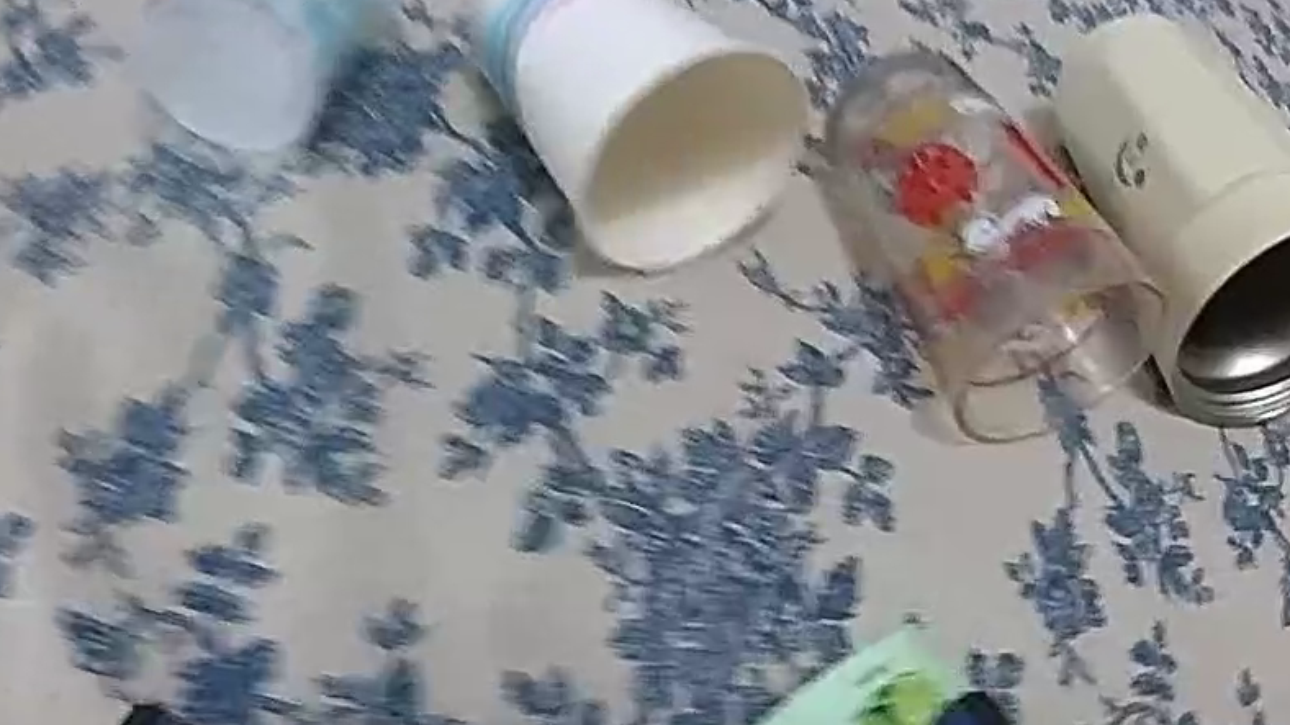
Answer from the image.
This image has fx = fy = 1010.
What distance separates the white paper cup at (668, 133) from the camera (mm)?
In camera coordinates, the white paper cup at (668, 133) has a depth of 243 mm.
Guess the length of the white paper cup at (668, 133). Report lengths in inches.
The overall length of the white paper cup at (668, 133) works out to 3.8 in.
